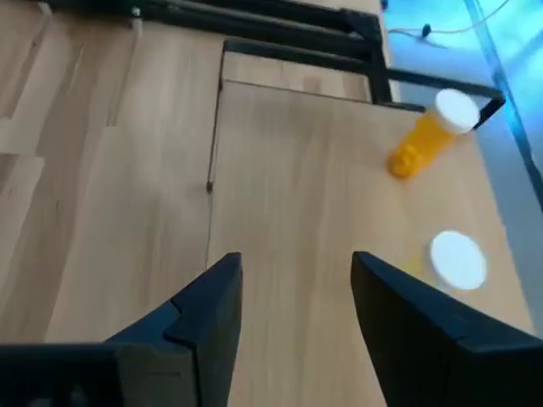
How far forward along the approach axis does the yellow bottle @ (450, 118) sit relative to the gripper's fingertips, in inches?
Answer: Around 4.2 inches forward.
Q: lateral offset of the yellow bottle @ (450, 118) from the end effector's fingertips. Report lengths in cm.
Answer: Probably 8.8 centimeters to the right.
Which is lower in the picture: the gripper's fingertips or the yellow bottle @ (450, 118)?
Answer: The gripper's fingertips are lower in the picture.
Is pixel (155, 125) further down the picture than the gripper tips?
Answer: No.
